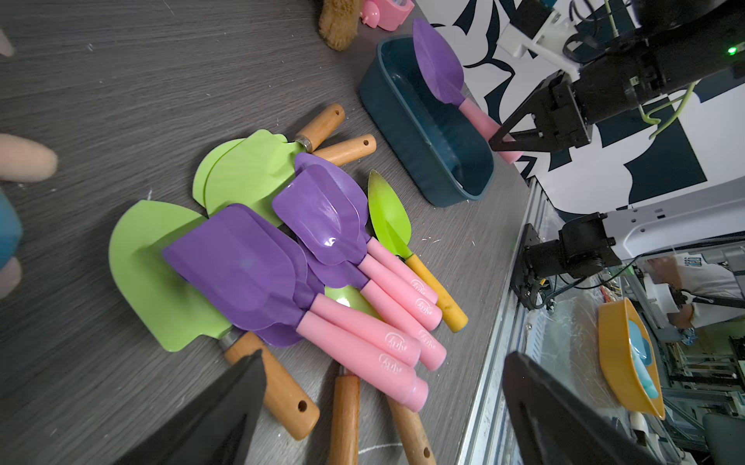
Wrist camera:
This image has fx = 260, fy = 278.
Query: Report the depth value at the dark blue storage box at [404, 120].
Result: That's 13 in.
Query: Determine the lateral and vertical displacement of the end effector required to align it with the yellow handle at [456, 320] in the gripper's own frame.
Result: Move the gripper 4 in right and 6 in down.
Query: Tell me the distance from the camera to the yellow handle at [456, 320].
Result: 12 in from the camera.
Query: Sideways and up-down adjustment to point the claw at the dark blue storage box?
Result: I'd say 1 in right and 2 in up.
